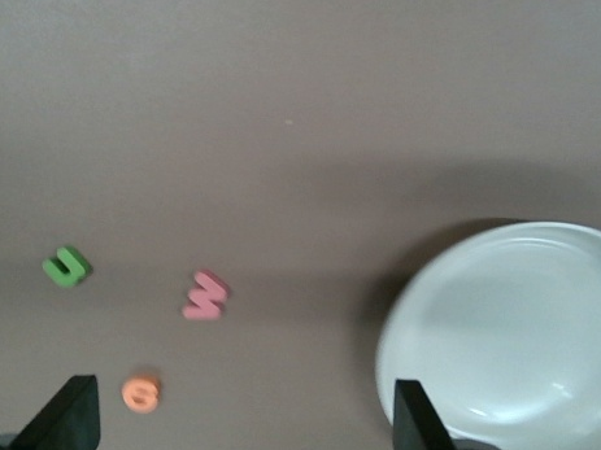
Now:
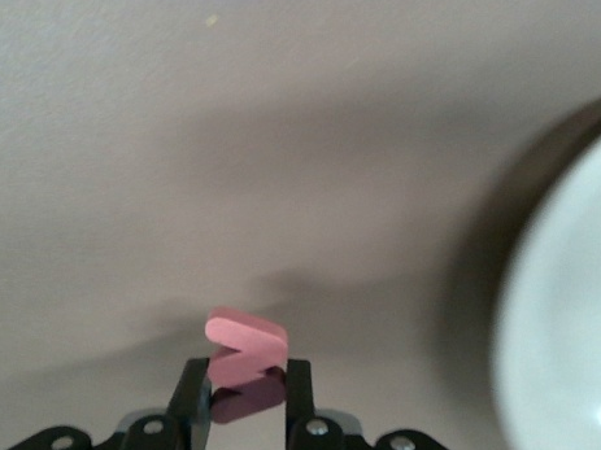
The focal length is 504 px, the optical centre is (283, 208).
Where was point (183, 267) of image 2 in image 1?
[232, 241]
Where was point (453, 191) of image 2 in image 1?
[386, 243]
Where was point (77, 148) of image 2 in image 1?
[198, 163]
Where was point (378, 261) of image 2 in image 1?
[336, 269]
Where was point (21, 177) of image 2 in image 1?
[164, 169]
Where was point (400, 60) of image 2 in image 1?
[377, 168]
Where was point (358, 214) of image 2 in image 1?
[333, 241]
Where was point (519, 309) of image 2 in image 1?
[402, 315]
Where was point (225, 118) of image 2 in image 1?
[278, 171]
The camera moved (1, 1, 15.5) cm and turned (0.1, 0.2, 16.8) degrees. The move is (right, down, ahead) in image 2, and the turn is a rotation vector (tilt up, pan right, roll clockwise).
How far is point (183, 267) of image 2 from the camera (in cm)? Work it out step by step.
Same point in image 1: (232, 241)
Lens distortion: small
Without the rotation = (232, 241) rotated by (-0.1, -0.2, -16.8) degrees = (242, 255)
Shift in x = 242 - 183 = 59 px
Pixels from centre = 242 - 283 = -41 px
Depth = (focal length · move right - pixels from centre · move ahead) / shift = (504 · 1 - (-41) · 15.5) / 59 = (504 - (-635.5)) / 59 = 1139.5 / 59 = 19.3 cm
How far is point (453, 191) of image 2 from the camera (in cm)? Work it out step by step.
Same point in image 1: (386, 243)
Lens distortion: small
Without the rotation = (386, 243) rotated by (-0.1, -0.2, -16.8) degrees = (390, 213)
Shift in x = 390 - 453 = -63 px
Pixels from centre = 390 - 283 = 107 px
Depth = (focal length · move right - pixels from centre · move ahead) / shift = (504 · 1 - 107 · 15.5) / (-63) = (504 - 1658.5) / (-63) = -1154.5 / (-63) = 18.3 cm
